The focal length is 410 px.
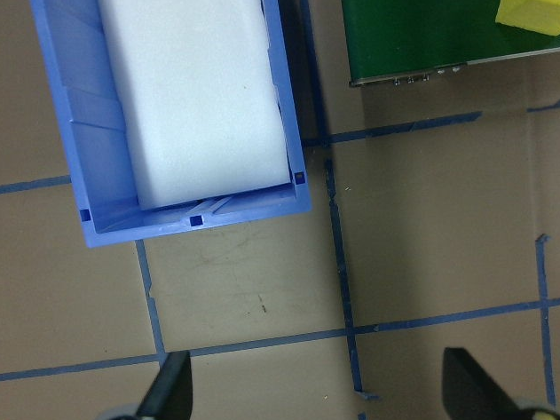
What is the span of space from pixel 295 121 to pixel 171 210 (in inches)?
7.10

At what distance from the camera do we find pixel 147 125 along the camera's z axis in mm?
449

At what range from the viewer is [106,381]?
1.738 feet

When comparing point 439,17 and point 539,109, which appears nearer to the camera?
point 439,17

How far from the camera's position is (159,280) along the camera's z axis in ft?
1.669

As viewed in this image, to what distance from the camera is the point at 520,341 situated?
502mm

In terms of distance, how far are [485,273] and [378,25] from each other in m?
0.313

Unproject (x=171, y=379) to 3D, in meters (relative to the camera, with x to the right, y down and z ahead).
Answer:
(-0.032, 0.050, 0.121)

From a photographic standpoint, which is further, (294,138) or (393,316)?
(393,316)

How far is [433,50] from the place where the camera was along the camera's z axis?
39.4 centimetres

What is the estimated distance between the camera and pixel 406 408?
20.45 inches

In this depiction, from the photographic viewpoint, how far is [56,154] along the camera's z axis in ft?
1.615

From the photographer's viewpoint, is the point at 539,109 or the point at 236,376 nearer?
the point at 539,109

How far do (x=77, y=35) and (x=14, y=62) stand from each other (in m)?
0.152

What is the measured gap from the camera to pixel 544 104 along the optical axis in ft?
1.523

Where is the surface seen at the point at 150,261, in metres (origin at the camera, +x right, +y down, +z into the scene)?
(-0.159, 0.063, 0.506)

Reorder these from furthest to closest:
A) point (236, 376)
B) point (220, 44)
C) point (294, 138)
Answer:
point (236, 376), point (220, 44), point (294, 138)

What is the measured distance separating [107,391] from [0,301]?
177 millimetres

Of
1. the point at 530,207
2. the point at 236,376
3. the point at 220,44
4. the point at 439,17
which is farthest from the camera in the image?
the point at 236,376

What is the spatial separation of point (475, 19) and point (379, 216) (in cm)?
22.3

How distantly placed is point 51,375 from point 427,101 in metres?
0.577

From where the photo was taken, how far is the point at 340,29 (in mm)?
461

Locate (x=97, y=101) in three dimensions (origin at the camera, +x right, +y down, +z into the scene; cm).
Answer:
(-17.7, -10.5, 40.0)
